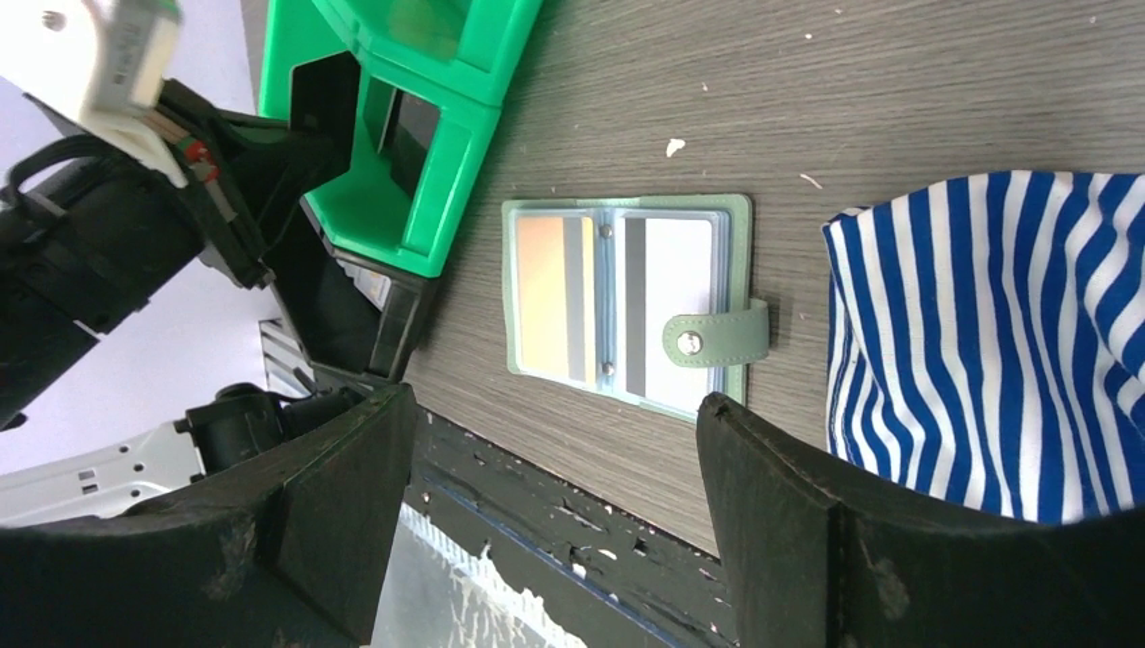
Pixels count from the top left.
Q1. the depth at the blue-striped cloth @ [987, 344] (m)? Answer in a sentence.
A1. The camera sees the blue-striped cloth @ [987, 344] at a depth of 0.158 m.

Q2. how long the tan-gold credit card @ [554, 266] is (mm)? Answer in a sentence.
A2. The longest visible dimension of the tan-gold credit card @ [554, 266] is 86 mm.

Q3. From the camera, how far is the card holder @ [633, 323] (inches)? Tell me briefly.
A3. The depth of the card holder @ [633, 323] is 10.9 in.

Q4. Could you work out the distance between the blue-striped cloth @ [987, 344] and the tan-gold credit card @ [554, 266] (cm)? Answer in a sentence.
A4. In the real scene, the blue-striped cloth @ [987, 344] and the tan-gold credit card @ [554, 266] are separated by 19.4 cm, point to point.

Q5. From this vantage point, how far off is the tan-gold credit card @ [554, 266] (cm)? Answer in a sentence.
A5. Measured from the camera, the tan-gold credit card @ [554, 266] is 30.5 cm away.

